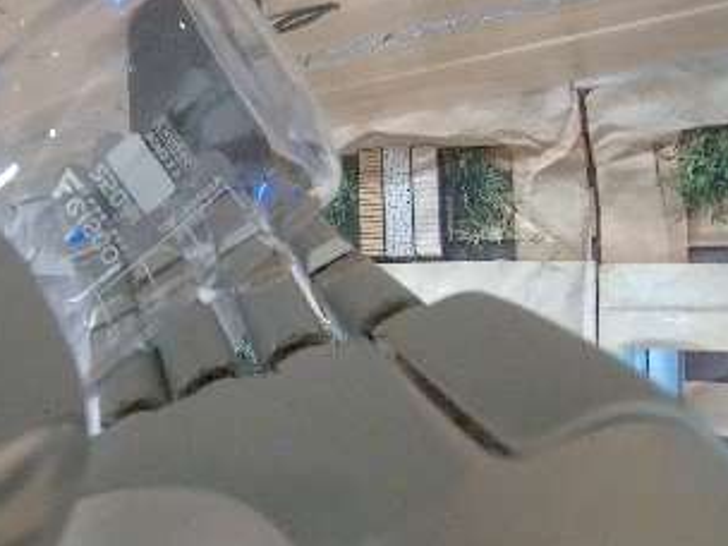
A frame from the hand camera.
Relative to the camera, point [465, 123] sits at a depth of 67.3 cm.
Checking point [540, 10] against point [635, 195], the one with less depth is point [540, 10].
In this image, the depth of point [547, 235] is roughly 67.2 cm.
